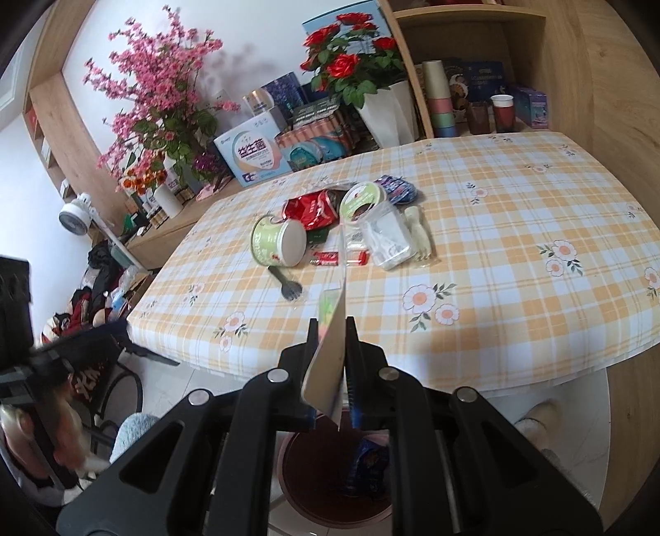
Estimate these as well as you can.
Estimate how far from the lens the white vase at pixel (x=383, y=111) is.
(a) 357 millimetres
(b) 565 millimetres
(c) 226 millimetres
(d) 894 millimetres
(b)
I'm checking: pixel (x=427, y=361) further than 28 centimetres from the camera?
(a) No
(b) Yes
(a)
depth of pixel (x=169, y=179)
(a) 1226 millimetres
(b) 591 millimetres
(a)
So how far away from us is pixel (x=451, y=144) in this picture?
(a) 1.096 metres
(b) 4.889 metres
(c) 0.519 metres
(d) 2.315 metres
(c)
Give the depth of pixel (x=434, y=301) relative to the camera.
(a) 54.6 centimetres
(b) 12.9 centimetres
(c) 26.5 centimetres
(c)
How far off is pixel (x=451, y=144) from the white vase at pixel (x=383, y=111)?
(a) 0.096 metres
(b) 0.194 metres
(b)
